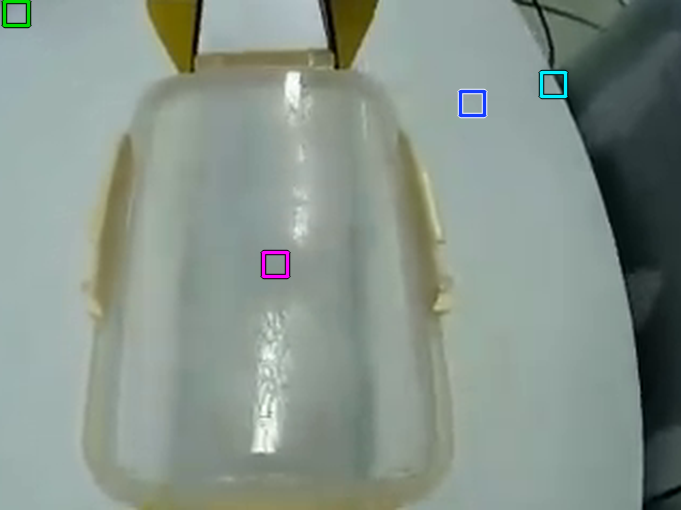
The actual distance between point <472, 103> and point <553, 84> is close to 115 millimeters.
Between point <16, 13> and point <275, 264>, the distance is 565 millimeters.
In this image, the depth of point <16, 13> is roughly 409 millimeters.
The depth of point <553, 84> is 395 millimeters.
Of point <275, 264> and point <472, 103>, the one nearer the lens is point <275, 264>.
